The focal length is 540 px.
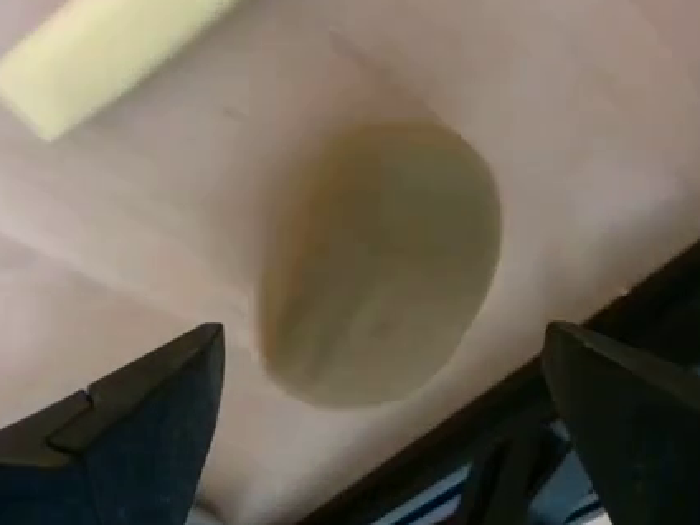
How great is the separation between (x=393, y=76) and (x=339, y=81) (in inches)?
0.50

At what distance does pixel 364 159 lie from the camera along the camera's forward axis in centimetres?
13.1

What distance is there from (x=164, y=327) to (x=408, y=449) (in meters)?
0.105

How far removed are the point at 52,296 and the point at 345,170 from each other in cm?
9.5

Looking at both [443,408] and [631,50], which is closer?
[631,50]

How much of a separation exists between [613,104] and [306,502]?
0.189m

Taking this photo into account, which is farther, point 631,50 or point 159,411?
point 631,50

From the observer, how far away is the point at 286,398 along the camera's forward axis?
0.611 feet

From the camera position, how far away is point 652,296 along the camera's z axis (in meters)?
0.163

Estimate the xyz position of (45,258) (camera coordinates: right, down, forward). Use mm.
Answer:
(-85, -1, 145)

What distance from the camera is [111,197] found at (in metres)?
0.135

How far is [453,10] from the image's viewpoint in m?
0.115

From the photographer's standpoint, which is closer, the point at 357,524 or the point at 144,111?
the point at 144,111

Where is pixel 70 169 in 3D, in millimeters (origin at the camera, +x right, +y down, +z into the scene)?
(-70, -23, 130)

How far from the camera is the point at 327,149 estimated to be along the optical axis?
0.433 ft

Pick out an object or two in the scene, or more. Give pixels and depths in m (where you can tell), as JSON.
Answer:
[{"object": "pale yellow stick", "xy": [131, 38], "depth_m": 0.104}, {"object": "olive-brown oval fruit", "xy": [378, 263]}]

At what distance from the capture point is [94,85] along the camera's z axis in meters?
0.108

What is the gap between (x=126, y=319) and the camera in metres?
0.160
